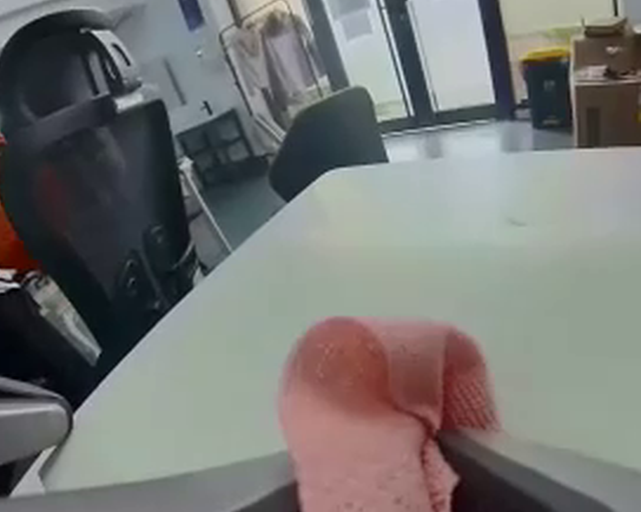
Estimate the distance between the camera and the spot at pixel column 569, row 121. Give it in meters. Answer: Seen from the camera, the spot at pixel column 569, row 121 lies at a depth of 2.13 meters.
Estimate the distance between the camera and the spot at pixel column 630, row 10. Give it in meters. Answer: Seen from the camera, the spot at pixel column 630, row 10 lies at a depth of 1.50 meters.
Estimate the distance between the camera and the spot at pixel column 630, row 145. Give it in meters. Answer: Seen from the camera, the spot at pixel column 630, row 145 lies at a depth of 1.47 meters.
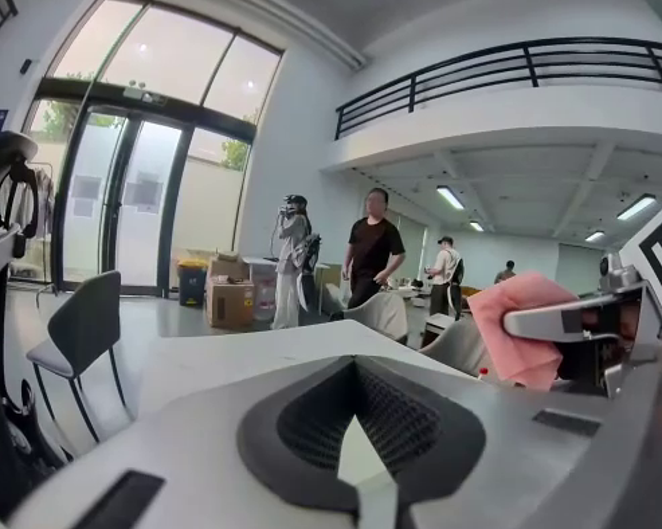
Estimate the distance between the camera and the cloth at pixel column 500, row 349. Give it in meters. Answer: Seen from the camera, the cloth at pixel column 500, row 349 lies at a depth of 0.16 meters.
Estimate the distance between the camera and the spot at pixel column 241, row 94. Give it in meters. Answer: Seen from the camera, the spot at pixel column 241, row 94 lies at a depth of 2.63 meters.
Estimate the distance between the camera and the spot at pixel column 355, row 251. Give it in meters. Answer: Seen from the camera, the spot at pixel column 355, row 251 lies at a depth of 2.00 meters.
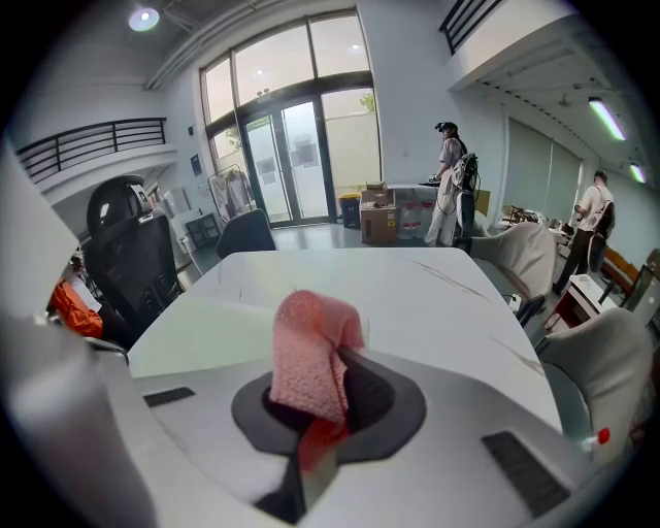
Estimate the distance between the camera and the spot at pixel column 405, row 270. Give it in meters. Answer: Seen from the camera, the spot at pixel column 405, row 270 lies at a depth of 0.29 meters.
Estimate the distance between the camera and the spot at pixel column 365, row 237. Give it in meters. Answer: Seen from the camera, the spot at pixel column 365, row 237 lies at a depth of 2.19 meters.
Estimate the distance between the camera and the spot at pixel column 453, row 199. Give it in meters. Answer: Seen from the camera, the spot at pixel column 453, row 199 lies at a depth of 1.45 meters.
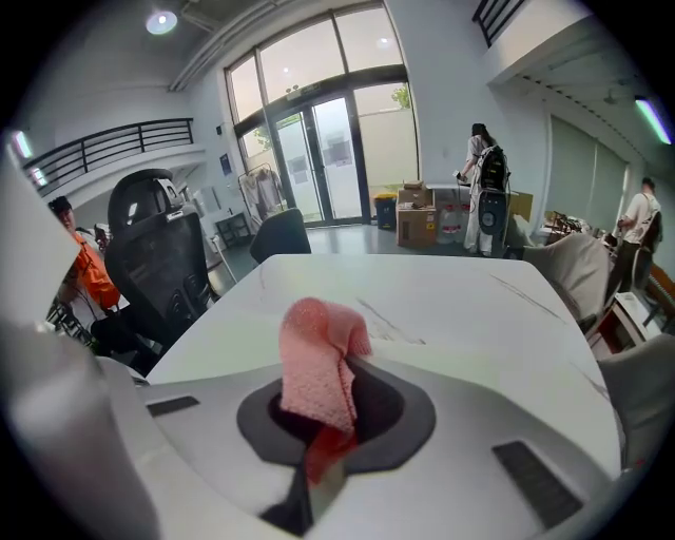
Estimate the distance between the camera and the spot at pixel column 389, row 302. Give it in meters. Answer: Seen from the camera, the spot at pixel column 389, row 302 lies at a depth of 0.24 meters.
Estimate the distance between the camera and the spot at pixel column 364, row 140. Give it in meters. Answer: Seen from the camera, the spot at pixel column 364, row 140 lies at a depth of 2.24 meters.
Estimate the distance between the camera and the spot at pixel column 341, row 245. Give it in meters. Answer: Seen from the camera, the spot at pixel column 341, row 245 lies at a depth of 2.49 meters.
